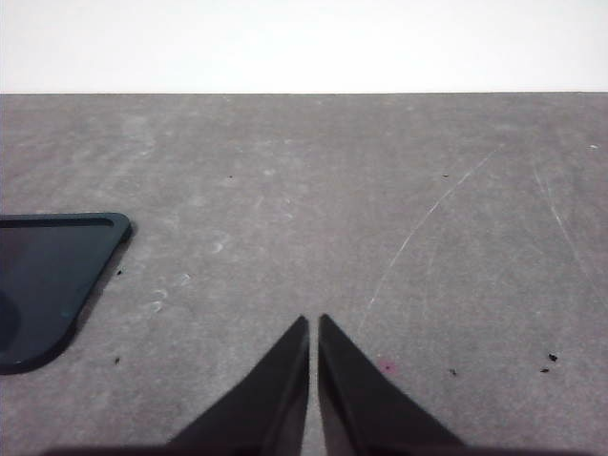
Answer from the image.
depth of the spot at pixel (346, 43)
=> 0.636 meters
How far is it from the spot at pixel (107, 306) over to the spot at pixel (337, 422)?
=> 0.246 meters
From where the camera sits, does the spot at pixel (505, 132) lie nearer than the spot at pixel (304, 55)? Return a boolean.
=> true
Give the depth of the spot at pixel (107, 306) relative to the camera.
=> 0.292 meters
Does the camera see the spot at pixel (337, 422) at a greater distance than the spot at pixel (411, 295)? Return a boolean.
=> false
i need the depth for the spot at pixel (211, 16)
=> 0.624 meters
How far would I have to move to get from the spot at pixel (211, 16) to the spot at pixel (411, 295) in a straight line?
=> 0.523 meters
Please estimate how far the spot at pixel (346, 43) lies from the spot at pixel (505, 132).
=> 0.263 meters
